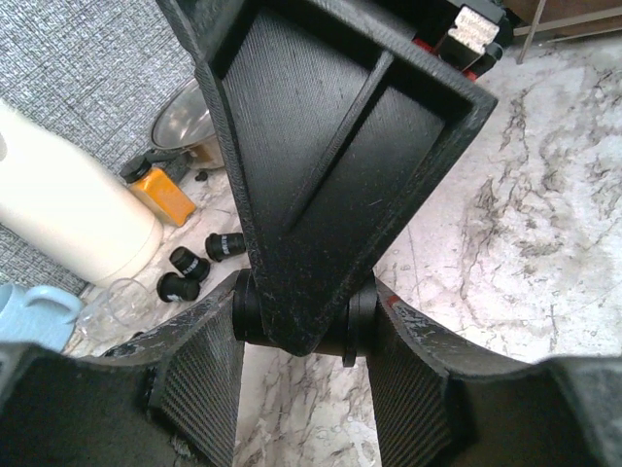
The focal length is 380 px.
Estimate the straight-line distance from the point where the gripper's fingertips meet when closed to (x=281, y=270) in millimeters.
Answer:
50

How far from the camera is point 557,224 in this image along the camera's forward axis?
0.315 meters

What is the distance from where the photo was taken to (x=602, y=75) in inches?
15.54

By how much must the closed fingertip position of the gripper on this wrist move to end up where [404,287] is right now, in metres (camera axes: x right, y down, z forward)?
(0.090, 0.029, 0.190)

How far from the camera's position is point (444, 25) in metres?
0.101

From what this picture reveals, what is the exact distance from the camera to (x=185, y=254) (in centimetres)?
44.4

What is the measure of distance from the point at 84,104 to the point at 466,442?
69.5cm

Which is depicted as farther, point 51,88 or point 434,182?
point 51,88

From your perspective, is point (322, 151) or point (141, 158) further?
point (141, 158)

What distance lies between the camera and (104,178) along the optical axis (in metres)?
0.491

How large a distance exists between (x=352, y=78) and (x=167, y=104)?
669mm

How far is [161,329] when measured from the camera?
91 mm

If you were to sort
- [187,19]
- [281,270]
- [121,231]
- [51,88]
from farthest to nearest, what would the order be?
[51,88], [121,231], [281,270], [187,19]

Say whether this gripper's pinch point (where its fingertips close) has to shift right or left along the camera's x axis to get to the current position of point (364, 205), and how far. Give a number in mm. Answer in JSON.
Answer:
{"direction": "right", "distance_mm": 20}

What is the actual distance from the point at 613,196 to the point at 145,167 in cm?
51.2

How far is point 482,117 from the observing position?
79mm

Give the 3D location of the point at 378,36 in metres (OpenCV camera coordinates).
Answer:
(0.014, -0.040, 0.077)

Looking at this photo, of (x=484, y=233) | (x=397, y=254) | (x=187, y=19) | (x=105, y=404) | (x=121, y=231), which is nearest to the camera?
(x=105, y=404)

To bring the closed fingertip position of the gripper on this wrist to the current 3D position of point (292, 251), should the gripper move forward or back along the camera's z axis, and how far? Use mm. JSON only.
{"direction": "back", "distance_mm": 51}

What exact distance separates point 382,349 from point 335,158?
0.174 feet

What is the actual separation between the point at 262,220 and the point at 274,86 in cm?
3.3

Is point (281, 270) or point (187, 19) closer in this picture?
point (187, 19)

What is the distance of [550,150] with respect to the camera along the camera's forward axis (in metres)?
0.365

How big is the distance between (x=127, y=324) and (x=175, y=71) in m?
0.475

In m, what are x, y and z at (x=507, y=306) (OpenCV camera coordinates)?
(0.152, 0.055, 0.291)

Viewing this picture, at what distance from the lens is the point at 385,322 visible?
100 millimetres

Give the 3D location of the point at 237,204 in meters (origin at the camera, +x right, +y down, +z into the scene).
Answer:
(-0.019, -0.008, 0.097)
